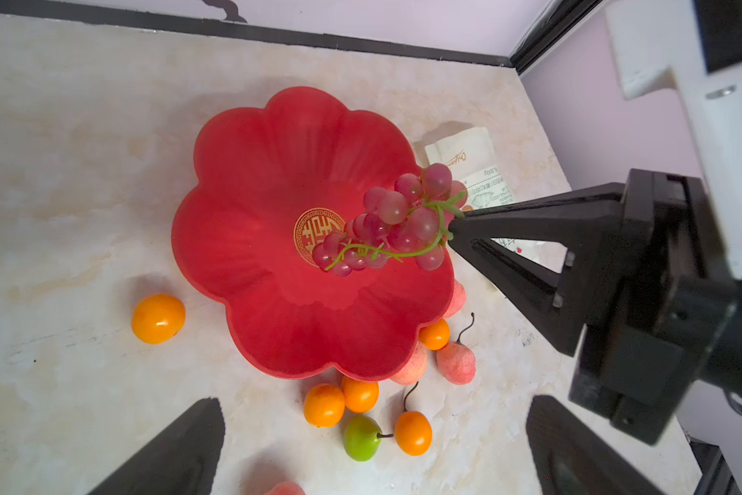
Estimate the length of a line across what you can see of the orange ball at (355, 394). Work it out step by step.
True span ≈ 2.9 cm
Opposite edges: (342, 392), (377, 399)
Span in pixels = √((377 − 342)² + (399 − 392)²) = 36 px
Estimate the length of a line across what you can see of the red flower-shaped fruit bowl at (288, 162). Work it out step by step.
True span ≈ 22.6 cm
Opposite edges: (262, 109), (351, 377)
Span in pixels = √((351 − 262)² + (377 − 109)²) = 282 px
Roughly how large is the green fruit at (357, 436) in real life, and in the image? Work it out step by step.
True span ≈ 3.0 cm
Opposite edges: (344, 431), (378, 445)
Span in pixels = √((378 − 344)² + (445 − 431)²) = 37 px
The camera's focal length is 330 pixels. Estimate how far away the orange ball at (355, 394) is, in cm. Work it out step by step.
Depth = focal length × true span ÷ span in pixels = 330 × 2.9 ÷ 36 = 26.6 cm
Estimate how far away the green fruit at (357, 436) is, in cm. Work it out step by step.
Depth = focal length × true span ÷ span in pixels = 330 × 3.0 ÷ 37 = 26.8 cm
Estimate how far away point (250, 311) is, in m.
0.255
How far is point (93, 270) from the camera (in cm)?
23.6
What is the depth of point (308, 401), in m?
0.257
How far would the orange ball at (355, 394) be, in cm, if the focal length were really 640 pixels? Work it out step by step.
Depth = focal length × true span ÷ span in pixels = 640 × 2.9 ÷ 36 = 51.6 cm
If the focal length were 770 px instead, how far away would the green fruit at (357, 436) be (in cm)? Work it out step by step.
Depth = focal length × true span ÷ span in pixels = 770 × 3.0 ÷ 37 = 62.4 cm
